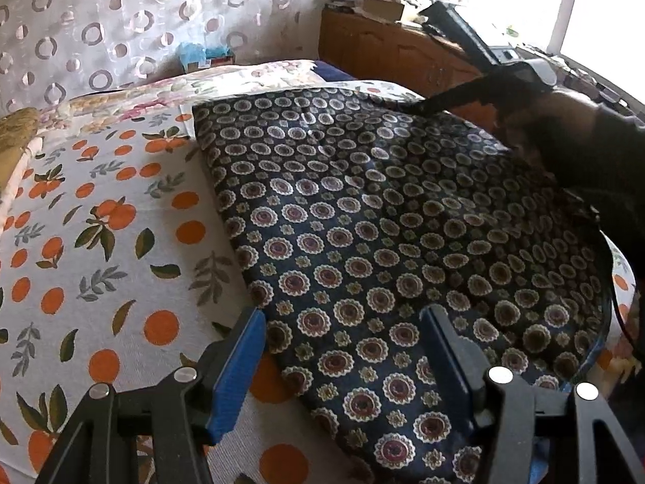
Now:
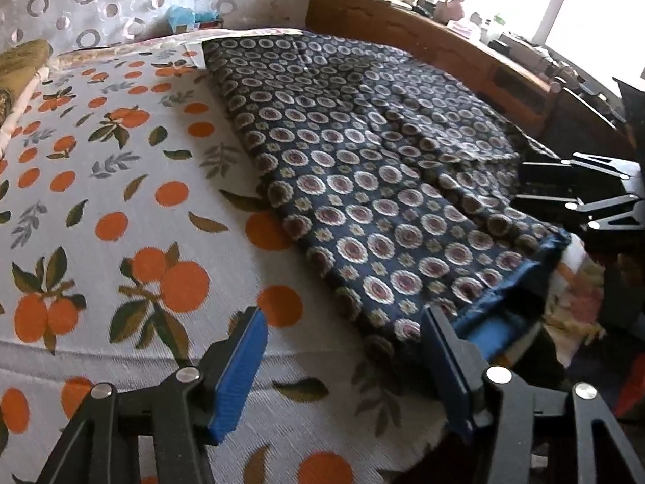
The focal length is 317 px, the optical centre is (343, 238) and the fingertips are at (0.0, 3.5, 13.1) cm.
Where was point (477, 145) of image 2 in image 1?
[509, 211]
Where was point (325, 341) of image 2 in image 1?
out of view
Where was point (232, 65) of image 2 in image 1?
[221, 142]
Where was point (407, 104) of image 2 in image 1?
[427, 167]
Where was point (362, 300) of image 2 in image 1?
[372, 467]
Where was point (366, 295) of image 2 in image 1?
[377, 463]
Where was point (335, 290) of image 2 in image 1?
[342, 454]
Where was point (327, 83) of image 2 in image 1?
[334, 150]
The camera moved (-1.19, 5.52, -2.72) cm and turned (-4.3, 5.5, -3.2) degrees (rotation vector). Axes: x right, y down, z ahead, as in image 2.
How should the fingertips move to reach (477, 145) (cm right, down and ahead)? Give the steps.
In image 1: (509, 211)
Lens distortion: too large to triangulate
Depth ≈ 26.6 cm
Right of the camera ≈ 12.4 cm
Down from the camera ≈ -8.6 cm
Offset = (right, down, depth) - fingertips = (12.4, -8.6, 26.6) - (0.0, 3.5, 13.1) = (12.4, -12.1, 13.5) cm
Would closing now pinch that exact spot? no
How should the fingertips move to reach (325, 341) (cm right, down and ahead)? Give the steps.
In image 1: out of view, so can't triangulate
Depth ≈ 12.9 cm
Right of the camera ≈ -0.8 cm
Down from the camera ≈ 4.4 cm
Offset = (right, down, depth) - fingertips = (-0.8, 4.4, 12.9) - (0.0, 3.5, 13.1) = (-0.8, 0.9, -0.2) cm
Would closing now pinch that exact spot? yes
